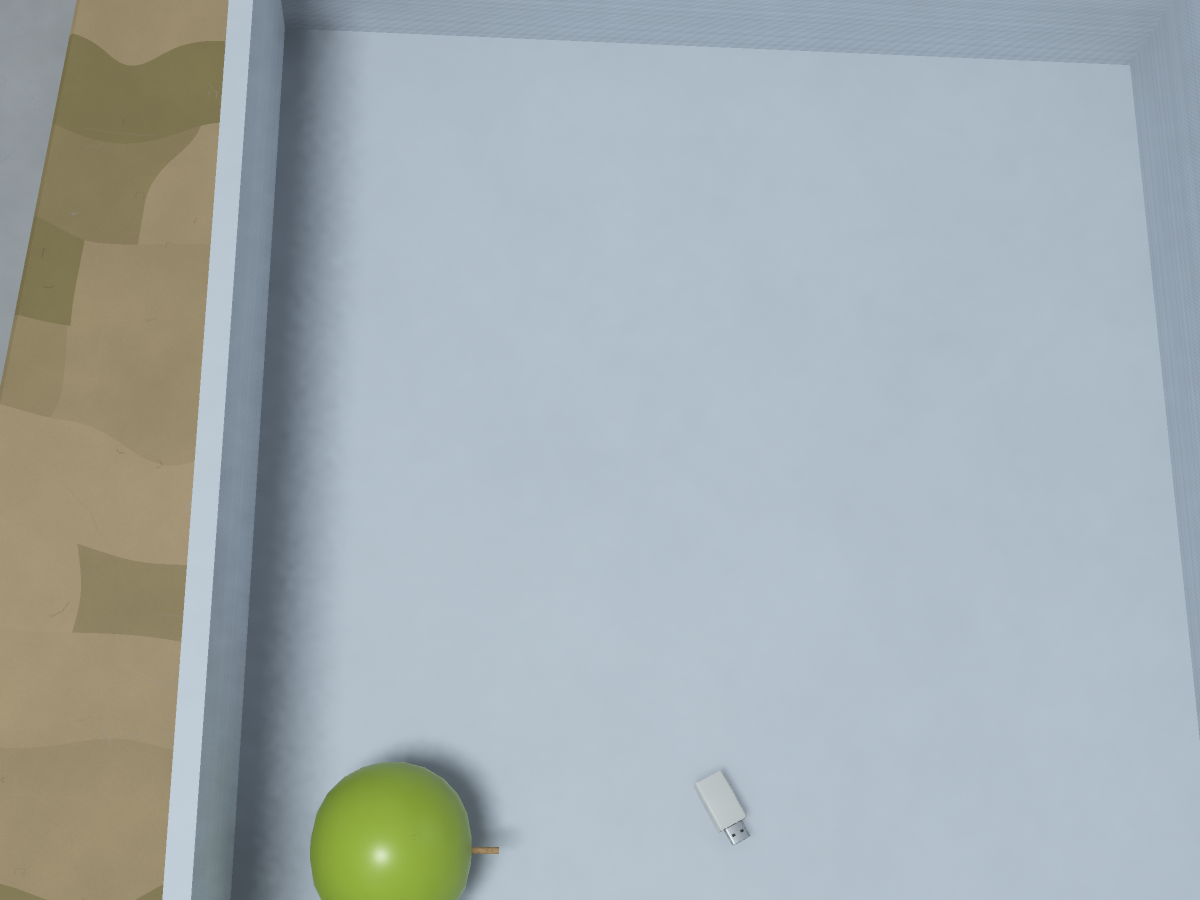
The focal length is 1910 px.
Range to the spot at (255,295)?
=> about 0.748 m
Can you tell if the plug seen at (723,807) is more than 0.48 m away from the camera? Answer yes or no.
=> yes
depth of the spot at (420,11)
=> about 0.828 m
Let me know the depth of the spot at (26,350).
=> about 0.785 m
Tell me the distance between the camera and the spot at (357,163).
=> about 0.822 m
If I'm looking through this camera, how far away is the spot at (1135,680)?
=> about 0.775 m
